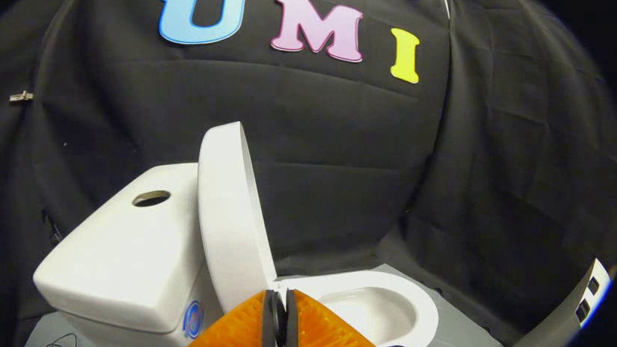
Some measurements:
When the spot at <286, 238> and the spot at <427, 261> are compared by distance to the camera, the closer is the spot at <286, 238>.
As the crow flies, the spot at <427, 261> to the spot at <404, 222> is 11.4 in.
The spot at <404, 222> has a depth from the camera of 49.5 in.
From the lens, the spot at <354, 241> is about 43.8 in away.
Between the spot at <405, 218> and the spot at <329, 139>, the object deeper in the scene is the spot at <405, 218>.
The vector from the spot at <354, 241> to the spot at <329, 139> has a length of 23.4 in.
